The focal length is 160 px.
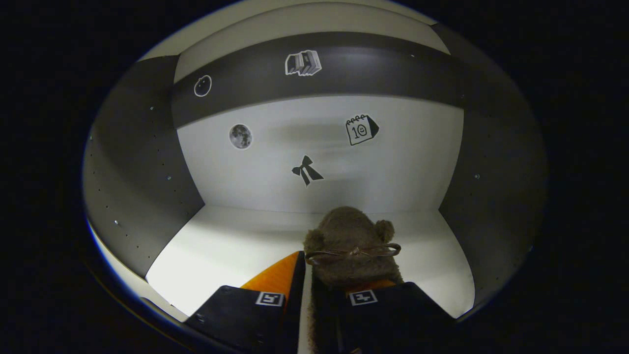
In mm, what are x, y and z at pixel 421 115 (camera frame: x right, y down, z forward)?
(138, -97, 153)

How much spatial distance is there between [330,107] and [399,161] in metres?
0.12

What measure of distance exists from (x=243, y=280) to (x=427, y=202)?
31.3cm

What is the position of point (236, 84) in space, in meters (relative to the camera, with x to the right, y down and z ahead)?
(-0.114, -0.158, 0.161)

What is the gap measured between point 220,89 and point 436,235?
1.369ft

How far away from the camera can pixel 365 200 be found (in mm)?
235

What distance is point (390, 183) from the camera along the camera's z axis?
21.3 cm

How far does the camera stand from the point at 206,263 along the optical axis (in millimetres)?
158

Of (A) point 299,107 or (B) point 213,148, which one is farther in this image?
(B) point 213,148

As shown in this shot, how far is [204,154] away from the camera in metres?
0.23

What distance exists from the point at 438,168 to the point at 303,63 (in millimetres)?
254

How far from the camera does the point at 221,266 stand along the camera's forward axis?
0.521 feet

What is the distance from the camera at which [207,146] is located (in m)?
0.22

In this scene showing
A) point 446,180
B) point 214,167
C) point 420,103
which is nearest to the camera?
point 420,103

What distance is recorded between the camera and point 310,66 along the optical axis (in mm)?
143

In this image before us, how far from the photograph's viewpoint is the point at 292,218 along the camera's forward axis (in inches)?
10.10

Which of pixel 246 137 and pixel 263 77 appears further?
pixel 246 137
